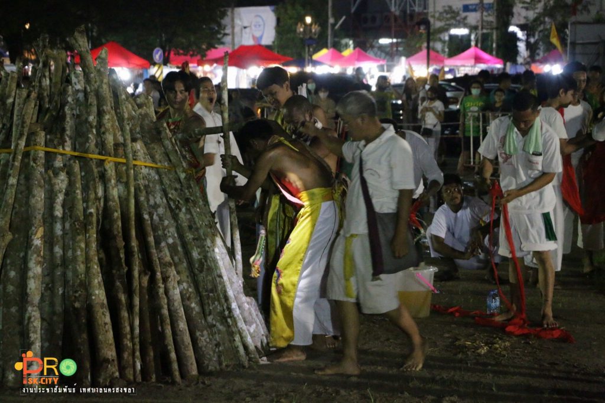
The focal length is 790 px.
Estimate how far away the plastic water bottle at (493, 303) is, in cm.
686.7
